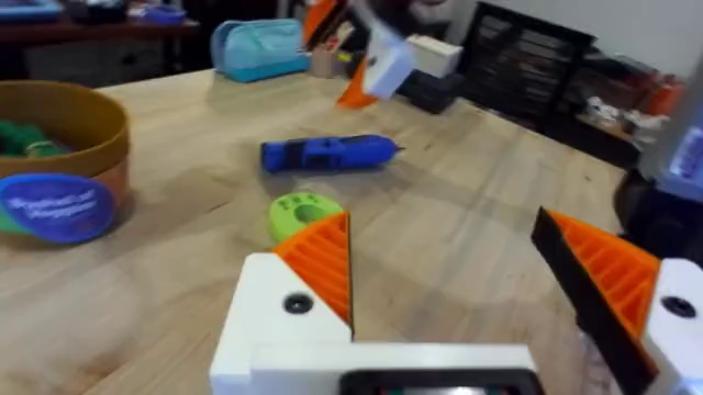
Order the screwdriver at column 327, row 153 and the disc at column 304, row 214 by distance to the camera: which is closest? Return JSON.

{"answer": "disc"}

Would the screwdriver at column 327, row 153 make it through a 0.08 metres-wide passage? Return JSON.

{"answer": true}

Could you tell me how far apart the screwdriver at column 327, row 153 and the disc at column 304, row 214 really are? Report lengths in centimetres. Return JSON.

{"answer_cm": 11.3}

